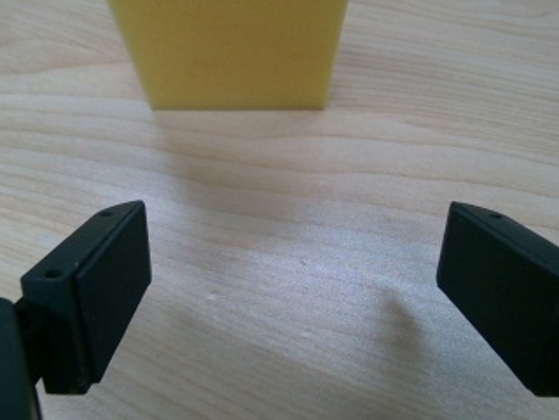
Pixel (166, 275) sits 0.12 meters from the camera.
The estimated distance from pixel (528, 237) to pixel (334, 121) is 0.09 meters.
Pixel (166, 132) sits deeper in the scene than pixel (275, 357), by 0.04 meters.
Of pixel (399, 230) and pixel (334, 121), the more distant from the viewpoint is pixel (334, 121).
